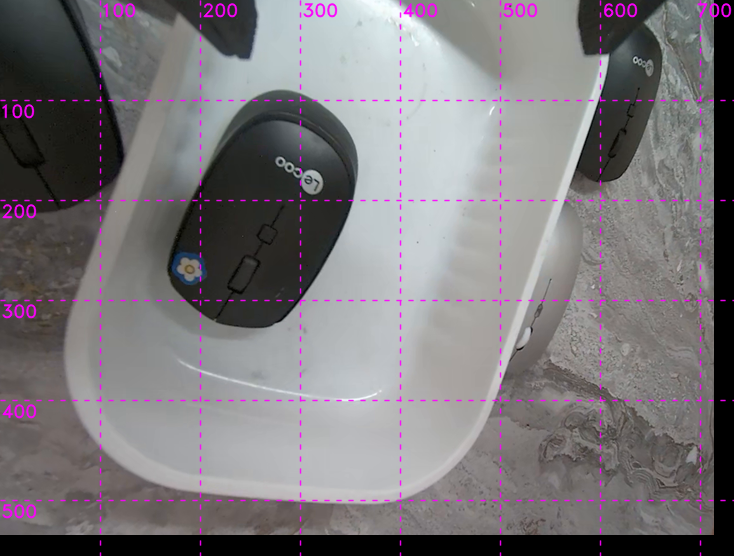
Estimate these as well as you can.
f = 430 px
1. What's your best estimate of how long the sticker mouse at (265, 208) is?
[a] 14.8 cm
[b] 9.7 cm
[b] 9.7 cm
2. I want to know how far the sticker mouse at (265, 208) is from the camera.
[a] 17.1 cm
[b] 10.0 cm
[a] 17.1 cm
